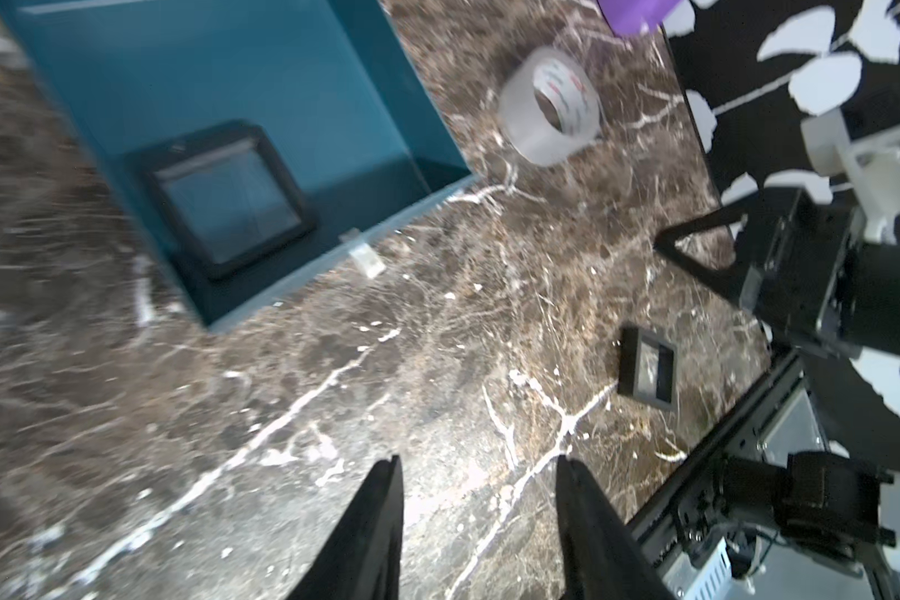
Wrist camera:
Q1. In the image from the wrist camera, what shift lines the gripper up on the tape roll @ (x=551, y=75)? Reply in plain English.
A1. 6.8 centimetres right and 7.6 centimetres up in the tool frame.

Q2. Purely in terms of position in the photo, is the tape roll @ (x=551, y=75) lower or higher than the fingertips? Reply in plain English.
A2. The tape roll @ (x=551, y=75) is higher in the photo.

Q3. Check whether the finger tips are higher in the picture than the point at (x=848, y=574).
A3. Yes.

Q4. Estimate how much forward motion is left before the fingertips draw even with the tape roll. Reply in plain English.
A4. 37.7 centimetres forward.

